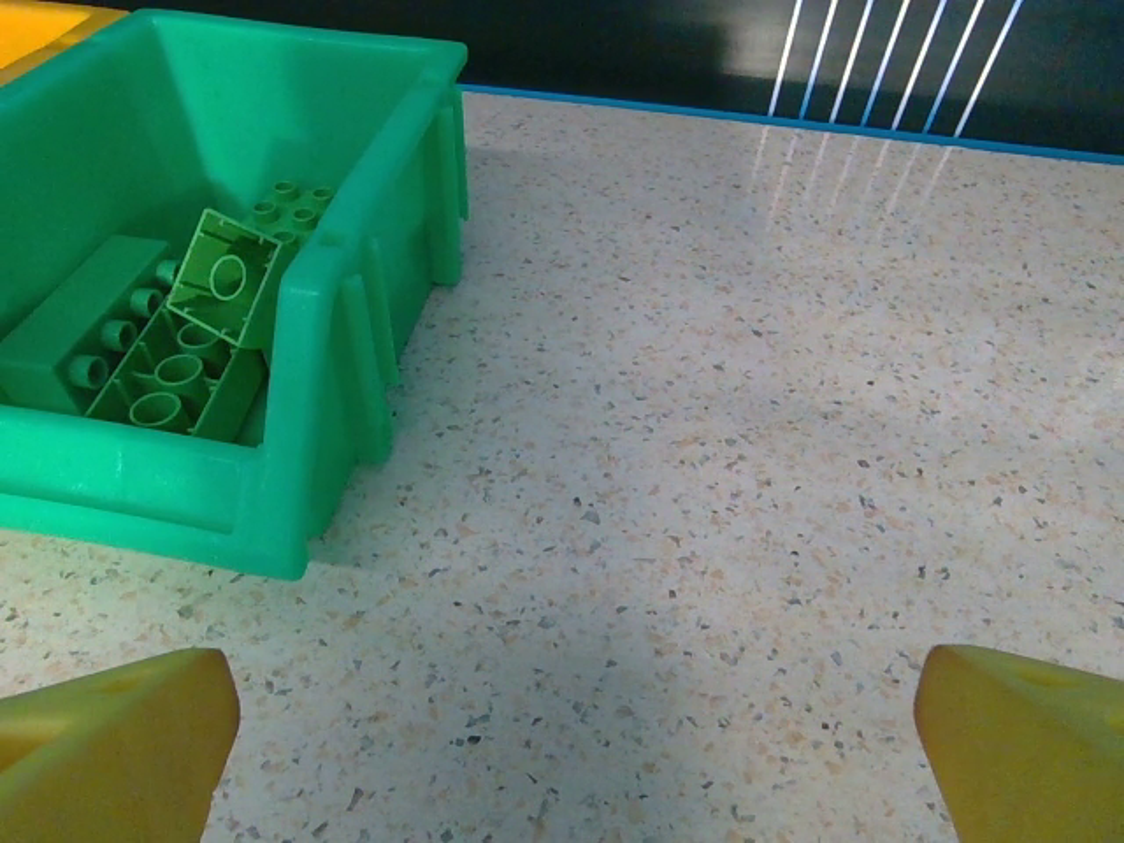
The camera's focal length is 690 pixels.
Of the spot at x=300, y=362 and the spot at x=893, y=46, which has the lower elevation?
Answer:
the spot at x=893, y=46
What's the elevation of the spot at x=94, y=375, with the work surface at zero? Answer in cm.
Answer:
2.8 centimetres
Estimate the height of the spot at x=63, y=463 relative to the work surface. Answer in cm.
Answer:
4.1 centimetres
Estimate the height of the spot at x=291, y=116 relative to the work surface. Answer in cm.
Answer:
5.2 centimetres
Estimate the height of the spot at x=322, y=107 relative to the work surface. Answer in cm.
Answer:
5.6 centimetres
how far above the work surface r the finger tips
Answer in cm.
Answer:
7.5 centimetres
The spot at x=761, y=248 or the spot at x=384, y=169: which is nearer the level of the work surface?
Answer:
the spot at x=761, y=248
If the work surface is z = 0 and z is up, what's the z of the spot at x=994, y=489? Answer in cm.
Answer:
0.0 centimetres
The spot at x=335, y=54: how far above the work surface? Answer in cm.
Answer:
7.4 centimetres
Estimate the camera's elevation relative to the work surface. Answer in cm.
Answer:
16.7 centimetres
